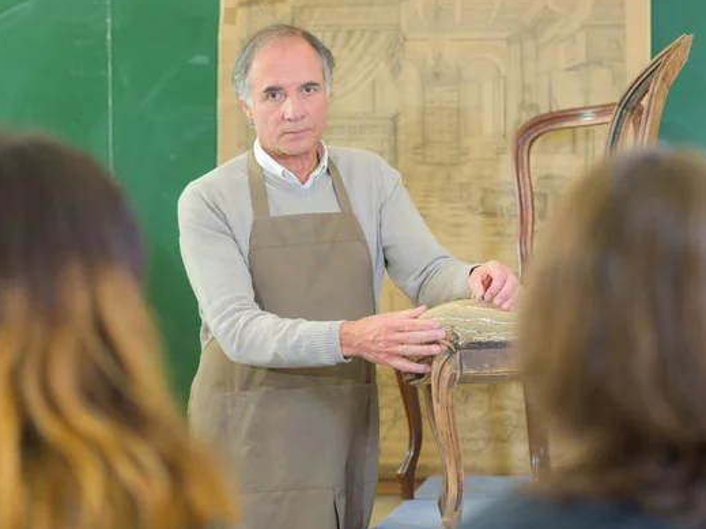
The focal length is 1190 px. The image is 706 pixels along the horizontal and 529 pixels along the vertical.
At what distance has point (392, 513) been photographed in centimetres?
358

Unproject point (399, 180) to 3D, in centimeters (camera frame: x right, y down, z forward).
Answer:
(12, -22, 309)

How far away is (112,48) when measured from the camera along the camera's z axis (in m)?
4.40

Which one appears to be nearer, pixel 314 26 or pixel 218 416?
pixel 218 416

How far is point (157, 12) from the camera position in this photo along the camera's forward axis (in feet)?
14.4

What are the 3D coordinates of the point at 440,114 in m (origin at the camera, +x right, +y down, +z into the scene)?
(0.31, -0.53, 4.26)

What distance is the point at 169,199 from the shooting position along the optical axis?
4422 mm

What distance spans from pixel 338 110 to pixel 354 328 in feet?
6.05

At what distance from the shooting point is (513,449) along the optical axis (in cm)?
423

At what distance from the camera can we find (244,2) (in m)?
4.34

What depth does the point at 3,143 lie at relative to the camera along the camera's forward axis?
1.04 meters

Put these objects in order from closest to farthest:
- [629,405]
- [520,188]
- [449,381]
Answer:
[629,405], [449,381], [520,188]

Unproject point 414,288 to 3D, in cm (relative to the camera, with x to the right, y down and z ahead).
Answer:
(16, 6, 303)

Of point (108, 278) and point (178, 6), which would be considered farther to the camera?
point (178, 6)

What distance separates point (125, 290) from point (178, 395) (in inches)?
137

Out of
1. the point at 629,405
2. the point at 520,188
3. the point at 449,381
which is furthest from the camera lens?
the point at 520,188

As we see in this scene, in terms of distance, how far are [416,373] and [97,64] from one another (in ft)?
7.43

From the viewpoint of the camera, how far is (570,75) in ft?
13.8

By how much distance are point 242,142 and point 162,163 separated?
0.33 meters

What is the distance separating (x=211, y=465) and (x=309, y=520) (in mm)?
1791

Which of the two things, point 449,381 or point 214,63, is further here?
point 214,63

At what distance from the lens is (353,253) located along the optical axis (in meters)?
2.92

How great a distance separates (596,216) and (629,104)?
7.36 feet
